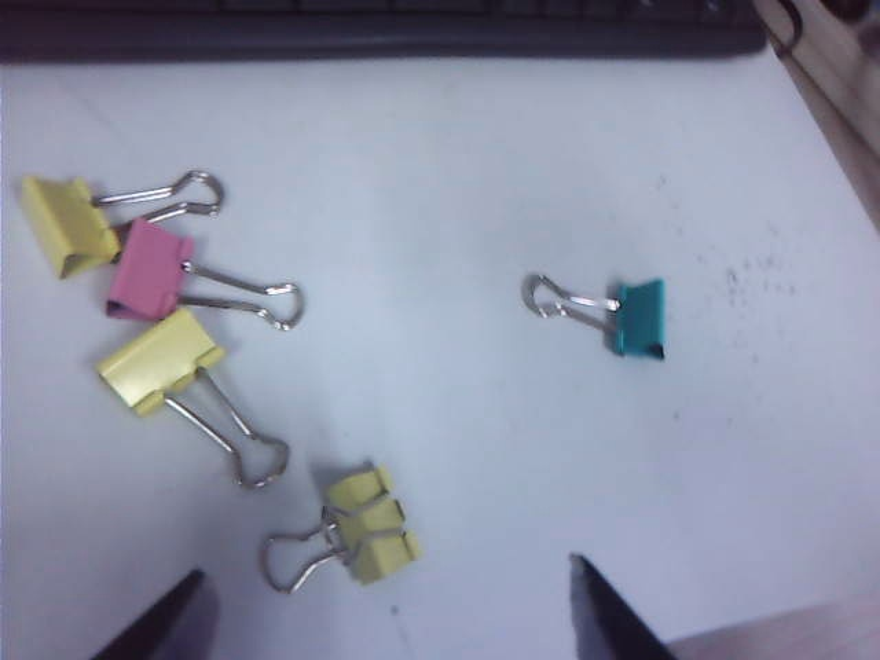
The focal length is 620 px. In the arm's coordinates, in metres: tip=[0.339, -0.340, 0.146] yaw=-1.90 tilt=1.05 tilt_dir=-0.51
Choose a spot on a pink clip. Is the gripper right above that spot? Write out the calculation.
Pink clip: pixel (153, 270)
Where the gripper would land: (323, 618)
Gap right in the picture ≈ -0.055 m
Gap up in the picture ≈ 0.078 m
Picture right, in the arm's axes = (cos(yaw), sin(yaw)) = (cos(-1.90), sin(-1.90)) = (-0.323, -0.946)
Picture up, in the arm's axes = (-sin(yaw), cos(yaw)) = (0.946, -0.323)
Move = gap right × picture right + gap up × picture up = -0.055 × (-0.323, -0.946) + 0.078 × (0.946, -0.323) = (0.092, 0.027) m
New position = tip + move = (0.339, -0.340) + (0.092, 0.027) = (0.431, -0.313) m
Distance to move = √(0.092² + 0.027²) = 0.096 m
Lined up (within 0.02 m)? 0.096 ≥ 0.02, so no
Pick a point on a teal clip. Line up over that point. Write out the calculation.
Teal clip: pixel (638, 316)
Where the gripper would land: (323, 618)
Gap right in the picture ≈ 0.091 m
Gap up in the picture ≈ 0.096 m
Picture right, in the arm's axes = (cos(yaw), sin(yaw)) = (cos(-1.90), sin(-1.90)) = (-0.323, -0.946)
Picture up, in the arm's axes = (-sin(yaw), cos(yaw)) = (0.946, -0.323)
Move = gap right × picture right + gap up × picture up = 0.091 × (-0.323, -0.946) + 0.096 × (0.946, -0.323) = (0.061, -0.117) m
New position = tip + move = (0.339, -0.340) + (0.061, -0.117) = (0.400, -0.457) m
Distance to move = √(0.061² + (-0.117)²) = 0.132 m
Lined up before the move (within 0.02 m)? 0.132 ≥ 0.02, so no
